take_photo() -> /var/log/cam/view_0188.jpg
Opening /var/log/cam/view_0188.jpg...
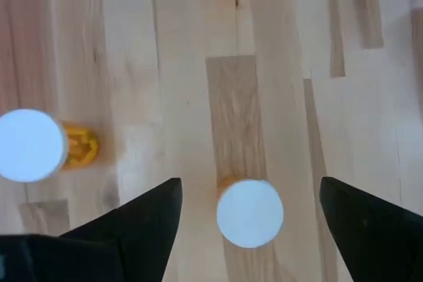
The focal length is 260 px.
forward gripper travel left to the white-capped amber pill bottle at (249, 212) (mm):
47
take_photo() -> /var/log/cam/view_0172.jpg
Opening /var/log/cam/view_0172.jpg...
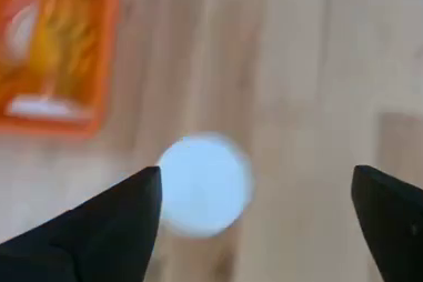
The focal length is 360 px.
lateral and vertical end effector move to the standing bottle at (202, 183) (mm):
22 to the left and 28 down
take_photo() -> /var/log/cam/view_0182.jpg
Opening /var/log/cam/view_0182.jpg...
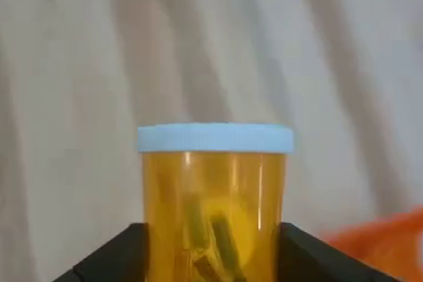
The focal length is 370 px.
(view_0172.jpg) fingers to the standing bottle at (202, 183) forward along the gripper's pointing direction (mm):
47
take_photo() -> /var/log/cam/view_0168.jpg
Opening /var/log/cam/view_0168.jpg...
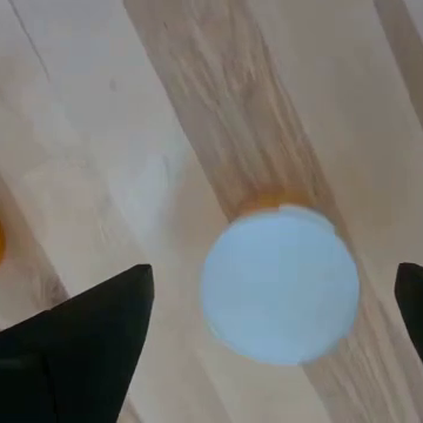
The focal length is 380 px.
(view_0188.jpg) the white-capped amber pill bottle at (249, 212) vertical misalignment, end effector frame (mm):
45 down
